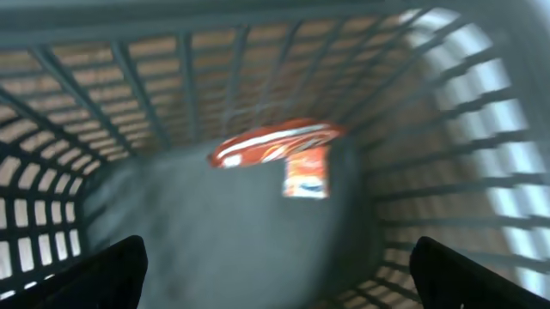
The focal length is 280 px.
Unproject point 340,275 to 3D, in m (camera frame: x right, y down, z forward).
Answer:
(0.083, 0.159, 0.365)

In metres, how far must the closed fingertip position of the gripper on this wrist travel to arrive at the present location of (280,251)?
0.28

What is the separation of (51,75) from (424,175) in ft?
1.10

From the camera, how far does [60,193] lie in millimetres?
273

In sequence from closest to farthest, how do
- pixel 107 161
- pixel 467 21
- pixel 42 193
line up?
pixel 467 21 < pixel 42 193 < pixel 107 161

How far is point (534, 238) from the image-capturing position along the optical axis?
0.734 feet

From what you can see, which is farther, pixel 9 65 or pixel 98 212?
pixel 98 212

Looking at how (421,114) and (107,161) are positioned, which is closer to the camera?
(421,114)

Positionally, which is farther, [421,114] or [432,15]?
[421,114]

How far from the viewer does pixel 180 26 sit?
0.506 ft

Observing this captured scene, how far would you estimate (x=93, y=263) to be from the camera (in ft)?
0.24

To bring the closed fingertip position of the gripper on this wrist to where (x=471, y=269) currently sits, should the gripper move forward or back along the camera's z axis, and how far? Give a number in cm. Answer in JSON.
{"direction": "back", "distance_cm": 2.5}

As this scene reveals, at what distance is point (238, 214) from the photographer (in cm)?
35.3

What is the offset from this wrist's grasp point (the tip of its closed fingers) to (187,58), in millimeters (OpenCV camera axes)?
(-58, -97, 88)

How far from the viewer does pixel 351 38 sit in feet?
0.73

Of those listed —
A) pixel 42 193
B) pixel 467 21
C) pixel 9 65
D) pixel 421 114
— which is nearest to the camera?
pixel 9 65

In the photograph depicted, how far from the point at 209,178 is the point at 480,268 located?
31.5cm

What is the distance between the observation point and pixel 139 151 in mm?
317

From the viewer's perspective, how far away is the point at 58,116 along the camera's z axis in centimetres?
20.2

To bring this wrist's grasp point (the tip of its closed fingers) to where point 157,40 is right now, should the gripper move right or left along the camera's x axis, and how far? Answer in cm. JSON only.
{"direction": "left", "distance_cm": 6.8}

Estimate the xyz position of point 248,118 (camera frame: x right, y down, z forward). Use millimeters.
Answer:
(-33, -42, 319)

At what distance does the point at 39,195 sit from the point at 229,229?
19.2 centimetres

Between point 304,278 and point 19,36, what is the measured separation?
0.35m

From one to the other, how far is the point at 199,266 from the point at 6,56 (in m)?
0.27

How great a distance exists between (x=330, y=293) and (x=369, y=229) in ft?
0.33

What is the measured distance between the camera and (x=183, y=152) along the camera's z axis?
0.35 metres

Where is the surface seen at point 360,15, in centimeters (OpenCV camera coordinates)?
(5.9, -9.8, 19.6)
